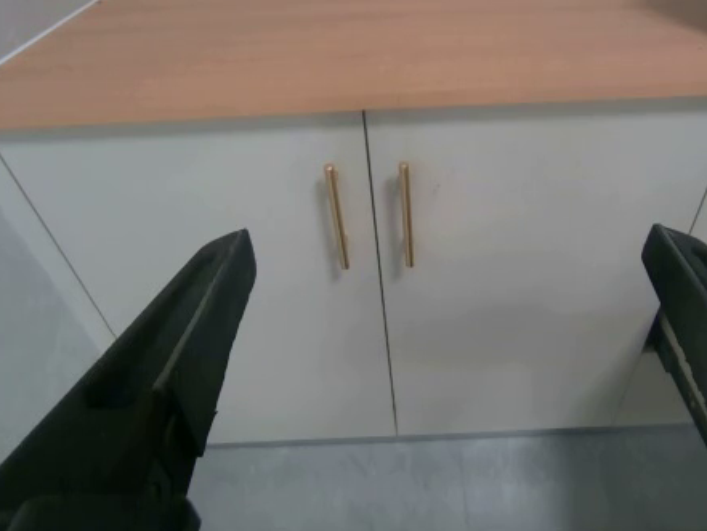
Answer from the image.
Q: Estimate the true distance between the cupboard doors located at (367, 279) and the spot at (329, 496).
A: 52.9cm
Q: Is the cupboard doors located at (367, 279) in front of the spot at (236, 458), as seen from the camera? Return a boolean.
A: true
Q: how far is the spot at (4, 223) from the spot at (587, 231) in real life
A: 70.8cm
